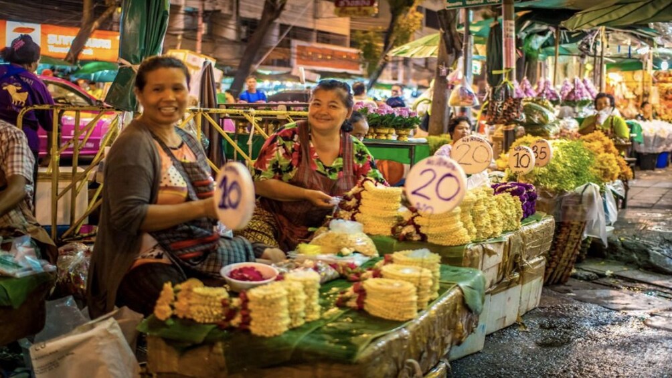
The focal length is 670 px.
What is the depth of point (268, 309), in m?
2.39
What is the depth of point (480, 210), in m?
4.26
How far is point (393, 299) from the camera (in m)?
2.63
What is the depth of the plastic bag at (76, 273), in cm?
441.0
